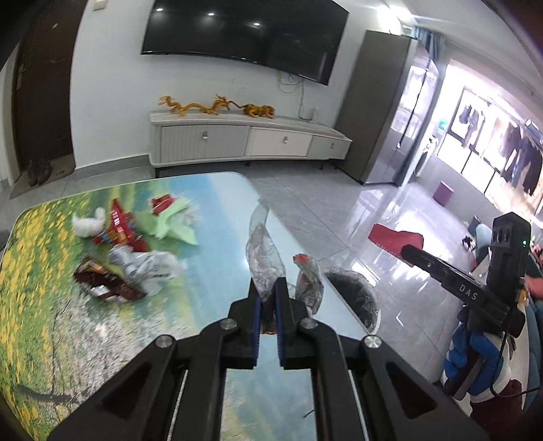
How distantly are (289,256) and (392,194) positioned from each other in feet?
7.926

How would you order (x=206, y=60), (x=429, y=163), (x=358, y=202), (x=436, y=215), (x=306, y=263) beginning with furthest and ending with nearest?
1. (x=429, y=163)
2. (x=436, y=215)
3. (x=358, y=202)
4. (x=206, y=60)
5. (x=306, y=263)

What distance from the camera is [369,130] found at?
5.700ft

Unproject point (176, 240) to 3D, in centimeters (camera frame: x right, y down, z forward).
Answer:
(-13.9, 1.8, 29.4)

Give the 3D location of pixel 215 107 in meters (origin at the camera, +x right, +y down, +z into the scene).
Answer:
(-0.358, -0.824, 1.211)

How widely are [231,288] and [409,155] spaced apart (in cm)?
289.5

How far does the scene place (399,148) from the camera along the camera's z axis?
1.908 meters

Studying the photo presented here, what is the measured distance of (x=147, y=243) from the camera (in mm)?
272

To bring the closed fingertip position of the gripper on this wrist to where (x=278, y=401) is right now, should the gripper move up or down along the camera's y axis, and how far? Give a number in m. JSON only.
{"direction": "down", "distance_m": 0.145}

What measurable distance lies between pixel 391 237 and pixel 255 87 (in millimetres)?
1593

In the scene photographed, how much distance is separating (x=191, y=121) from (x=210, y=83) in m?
0.405

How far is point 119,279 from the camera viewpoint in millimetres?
192

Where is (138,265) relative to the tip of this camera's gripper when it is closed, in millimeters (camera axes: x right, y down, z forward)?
(-141, 5, 62)

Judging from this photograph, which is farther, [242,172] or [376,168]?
[376,168]

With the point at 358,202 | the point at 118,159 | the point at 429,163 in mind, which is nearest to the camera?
the point at 118,159

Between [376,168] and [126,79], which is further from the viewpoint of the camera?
[376,168]

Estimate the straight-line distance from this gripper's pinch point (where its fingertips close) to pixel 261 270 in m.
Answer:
0.015

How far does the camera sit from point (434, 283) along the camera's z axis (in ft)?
3.625

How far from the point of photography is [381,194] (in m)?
2.005

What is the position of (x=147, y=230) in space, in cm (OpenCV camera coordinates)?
(-17.7, 0.3, 26.8)

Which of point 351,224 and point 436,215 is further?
point 436,215

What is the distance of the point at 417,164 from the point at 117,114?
12.799 ft

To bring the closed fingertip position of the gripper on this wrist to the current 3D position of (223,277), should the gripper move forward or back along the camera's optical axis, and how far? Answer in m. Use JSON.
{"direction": "forward", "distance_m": 0.138}

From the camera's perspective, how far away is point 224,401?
15.1 centimetres

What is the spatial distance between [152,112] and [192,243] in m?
1.312

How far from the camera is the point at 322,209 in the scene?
1413mm

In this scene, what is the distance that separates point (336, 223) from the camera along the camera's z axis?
1.325 metres
